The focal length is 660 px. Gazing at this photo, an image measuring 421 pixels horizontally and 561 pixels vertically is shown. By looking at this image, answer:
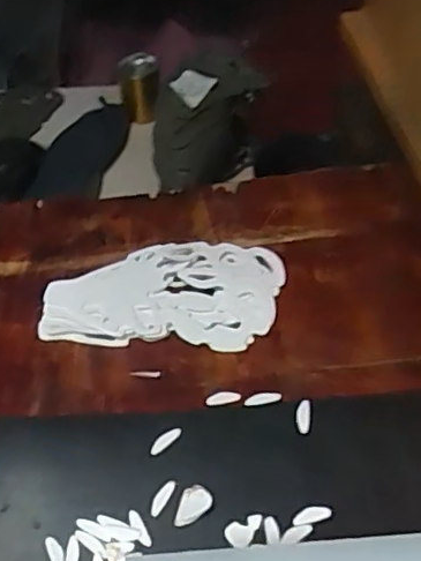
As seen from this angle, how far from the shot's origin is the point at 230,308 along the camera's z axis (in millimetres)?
657

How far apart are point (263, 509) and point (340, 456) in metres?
0.08

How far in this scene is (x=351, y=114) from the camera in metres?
1.02

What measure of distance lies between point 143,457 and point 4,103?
87.6cm

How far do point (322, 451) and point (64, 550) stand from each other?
0.23 meters

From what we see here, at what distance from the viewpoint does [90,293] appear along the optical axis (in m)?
0.67

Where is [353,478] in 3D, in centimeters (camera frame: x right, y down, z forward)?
(11.4, 15.8, 53.2)

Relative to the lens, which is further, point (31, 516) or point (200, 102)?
point (200, 102)

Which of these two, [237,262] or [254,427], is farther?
[237,262]

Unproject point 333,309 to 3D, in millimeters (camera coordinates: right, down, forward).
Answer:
(119, 29, 651)

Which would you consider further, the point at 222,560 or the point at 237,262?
the point at 237,262

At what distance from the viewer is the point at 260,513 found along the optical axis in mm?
517

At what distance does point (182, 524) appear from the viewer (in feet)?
1.68

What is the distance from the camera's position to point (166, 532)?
0.52m

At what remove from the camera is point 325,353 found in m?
0.62

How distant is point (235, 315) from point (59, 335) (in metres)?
0.18

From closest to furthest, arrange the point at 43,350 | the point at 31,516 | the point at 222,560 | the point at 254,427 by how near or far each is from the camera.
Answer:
the point at 222,560, the point at 31,516, the point at 254,427, the point at 43,350

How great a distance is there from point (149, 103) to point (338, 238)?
504 mm

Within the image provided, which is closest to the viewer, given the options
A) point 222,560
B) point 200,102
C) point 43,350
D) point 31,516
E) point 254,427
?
point 222,560

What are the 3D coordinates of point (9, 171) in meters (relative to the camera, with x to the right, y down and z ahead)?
(-0.288, -0.156, 0.936)

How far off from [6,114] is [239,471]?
0.89 meters

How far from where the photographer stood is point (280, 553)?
47.6cm

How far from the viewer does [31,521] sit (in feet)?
1.72
